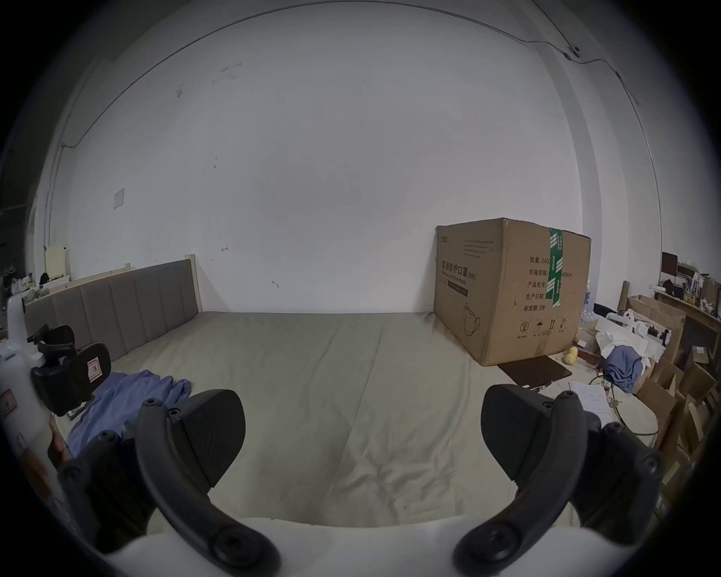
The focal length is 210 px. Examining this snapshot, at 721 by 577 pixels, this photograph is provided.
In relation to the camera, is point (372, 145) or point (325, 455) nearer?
point (325, 455)

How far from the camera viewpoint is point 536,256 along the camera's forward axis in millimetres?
540

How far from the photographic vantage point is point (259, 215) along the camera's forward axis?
1.094 meters

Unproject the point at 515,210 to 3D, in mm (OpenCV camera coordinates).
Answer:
(965, -484, 1040)

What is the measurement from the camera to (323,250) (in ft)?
3.744

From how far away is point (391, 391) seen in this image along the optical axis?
544 millimetres

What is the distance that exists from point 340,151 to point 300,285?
78.5cm

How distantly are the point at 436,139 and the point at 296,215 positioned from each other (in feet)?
2.975

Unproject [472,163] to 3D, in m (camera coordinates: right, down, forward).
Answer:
(0.650, -0.724, 0.992)

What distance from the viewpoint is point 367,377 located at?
2.001 feet

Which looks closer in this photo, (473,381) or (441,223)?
(473,381)

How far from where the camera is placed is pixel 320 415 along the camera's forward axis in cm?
44.8

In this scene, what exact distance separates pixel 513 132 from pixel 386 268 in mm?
1277

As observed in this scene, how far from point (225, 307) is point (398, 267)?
3.656ft

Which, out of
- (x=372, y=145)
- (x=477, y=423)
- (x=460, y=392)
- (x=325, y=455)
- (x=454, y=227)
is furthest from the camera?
(x=372, y=145)

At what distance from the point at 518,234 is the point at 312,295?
1.029m

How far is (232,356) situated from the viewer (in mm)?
684

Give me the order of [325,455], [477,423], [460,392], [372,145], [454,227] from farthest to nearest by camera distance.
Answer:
[372,145]
[454,227]
[460,392]
[477,423]
[325,455]

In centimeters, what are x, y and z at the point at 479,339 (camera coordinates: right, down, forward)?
(42.7, 18.0, 67.5)

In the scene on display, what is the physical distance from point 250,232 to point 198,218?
1.421 ft

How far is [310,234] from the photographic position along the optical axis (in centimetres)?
112.1

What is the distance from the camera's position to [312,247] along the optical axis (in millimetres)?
1138

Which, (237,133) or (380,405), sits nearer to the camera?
(380,405)
